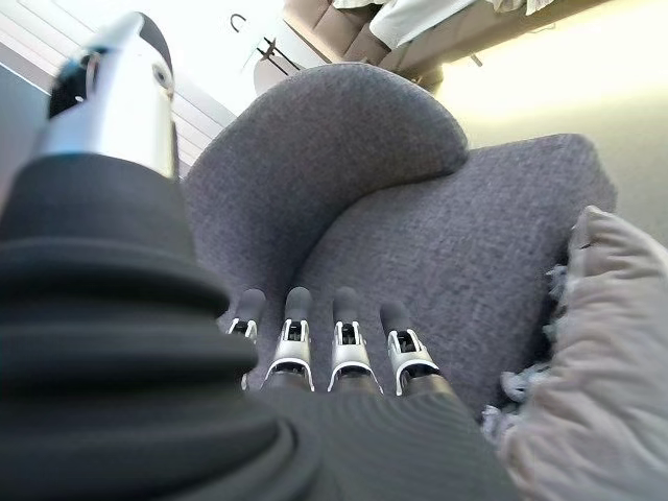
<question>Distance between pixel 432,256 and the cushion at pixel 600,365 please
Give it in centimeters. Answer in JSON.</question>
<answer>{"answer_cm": 23}</answer>
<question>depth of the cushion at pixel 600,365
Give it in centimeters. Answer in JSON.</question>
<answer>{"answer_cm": 35}</answer>
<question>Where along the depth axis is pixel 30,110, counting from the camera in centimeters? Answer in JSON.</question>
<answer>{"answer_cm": 86}</answer>
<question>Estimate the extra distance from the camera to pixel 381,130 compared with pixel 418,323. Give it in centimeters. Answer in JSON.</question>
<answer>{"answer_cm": 18}</answer>
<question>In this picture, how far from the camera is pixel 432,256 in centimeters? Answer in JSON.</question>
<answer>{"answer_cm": 52}</answer>
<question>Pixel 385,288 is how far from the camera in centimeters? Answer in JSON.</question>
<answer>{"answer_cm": 56}</answer>
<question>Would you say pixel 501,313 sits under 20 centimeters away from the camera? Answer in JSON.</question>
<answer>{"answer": false}</answer>
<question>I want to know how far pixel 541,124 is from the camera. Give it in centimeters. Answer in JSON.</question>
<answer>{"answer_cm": 104}</answer>
